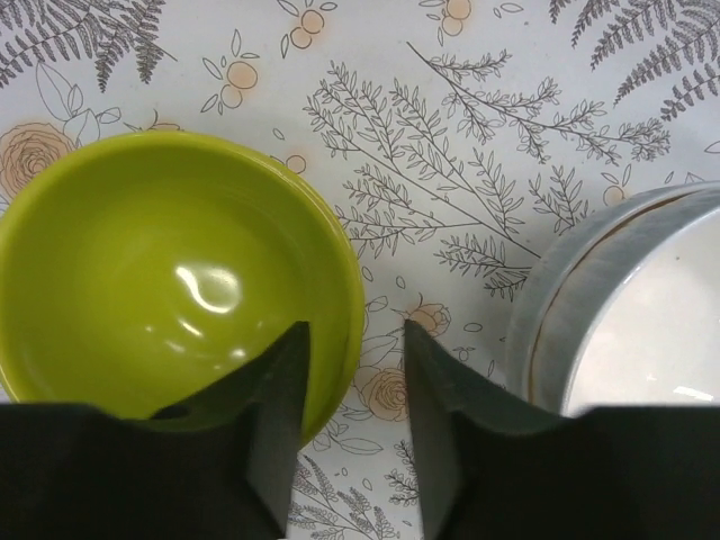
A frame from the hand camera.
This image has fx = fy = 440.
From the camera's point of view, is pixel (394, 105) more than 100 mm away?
yep
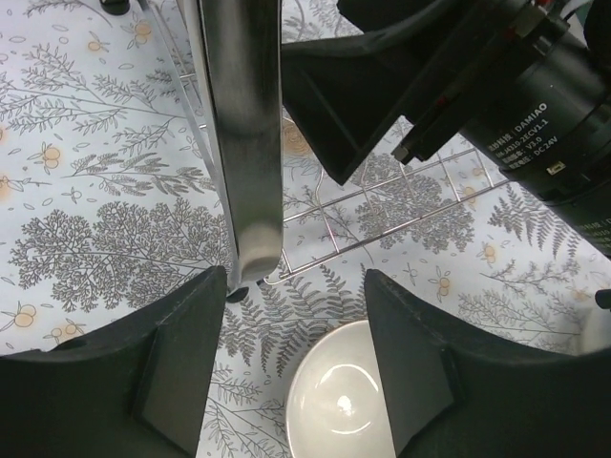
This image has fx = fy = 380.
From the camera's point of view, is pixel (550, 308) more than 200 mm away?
yep
